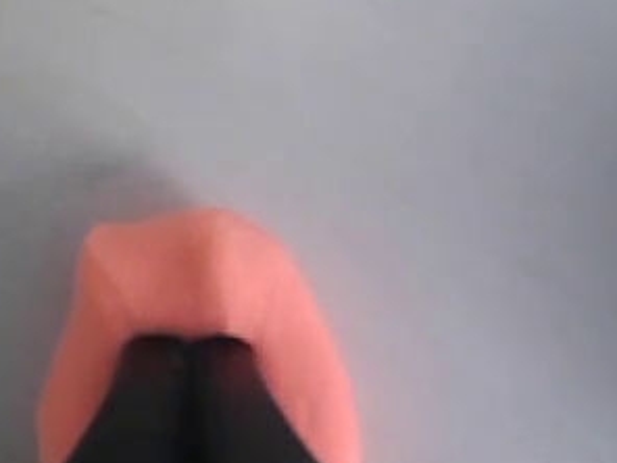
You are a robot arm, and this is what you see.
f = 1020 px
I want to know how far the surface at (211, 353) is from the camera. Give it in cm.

11 cm.

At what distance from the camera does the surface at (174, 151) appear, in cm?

11 cm.

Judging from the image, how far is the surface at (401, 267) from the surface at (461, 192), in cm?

1 cm.

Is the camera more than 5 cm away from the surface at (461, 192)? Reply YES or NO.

YES.

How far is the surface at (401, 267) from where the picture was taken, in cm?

11 cm.

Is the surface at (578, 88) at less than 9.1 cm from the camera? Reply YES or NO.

NO.

